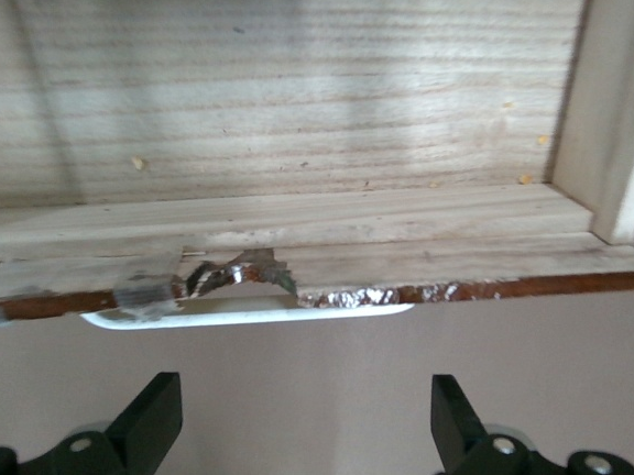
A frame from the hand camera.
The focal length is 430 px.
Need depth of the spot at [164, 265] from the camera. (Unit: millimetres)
163
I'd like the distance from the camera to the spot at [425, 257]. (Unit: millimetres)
170
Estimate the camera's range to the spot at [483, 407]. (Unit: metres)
0.428
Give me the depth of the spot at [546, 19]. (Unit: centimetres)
18.6
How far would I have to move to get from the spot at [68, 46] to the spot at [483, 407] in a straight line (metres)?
0.448
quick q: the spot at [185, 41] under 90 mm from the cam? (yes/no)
No.
